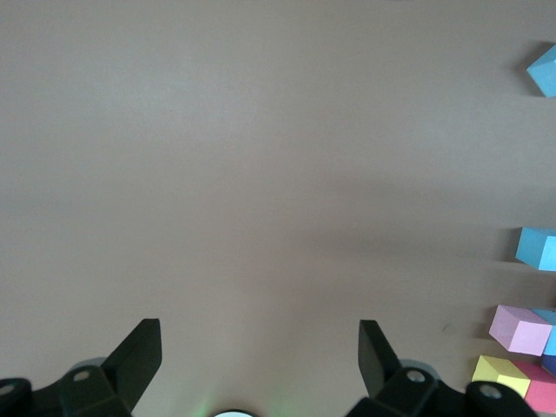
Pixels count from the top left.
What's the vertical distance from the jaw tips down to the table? Roughly 45.0 centimeters.
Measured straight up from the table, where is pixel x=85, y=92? Roughly 0.0 centimeters.
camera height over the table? Roughly 59.7 centimeters.
